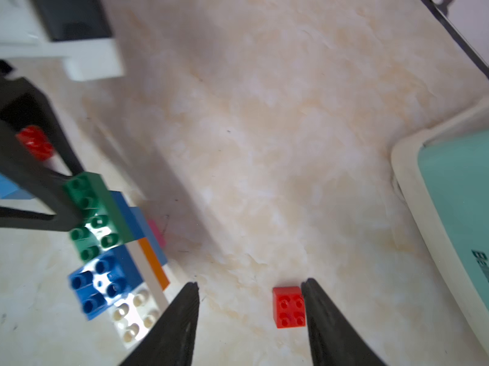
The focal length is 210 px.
[request] After rotating the image 180 degrees, does the blue brick near (x=110, y=276) appear to the left of the small red lego brick near (x=287, y=296)?
[reply] No.
[request] To set a cup at the far right of the pair in the image, next to which object should it go, the blue brick near (x=110, y=276) or the small red lego brick near (x=287, y=296)?
[reply] The small red lego brick.
[request] Once the picture is rotated 180 degrees, which would have the larger top-origin y pixel value, the small red lego brick near (x=287, y=296) or the green brick near (x=104, y=231)?
[reply] The green brick.
